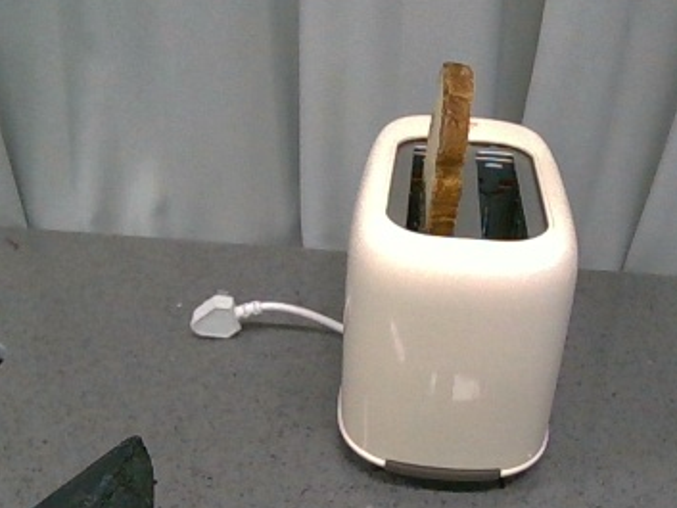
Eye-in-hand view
<question>The spot at (501, 464) further away than the spot at (455, 29)? Reply YES or NO.</question>
<answer>NO.</answer>
<question>Please determine how far apart the spot at (102, 12) and the spot at (234, 416) are. In centimetres, please.</question>
<answer>Approx. 36.9 cm.</answer>
<question>How far is the spot at (246, 81) from me, looking through this camera? In centimetres, please.</question>
<answer>Approx. 68.5 cm.</answer>
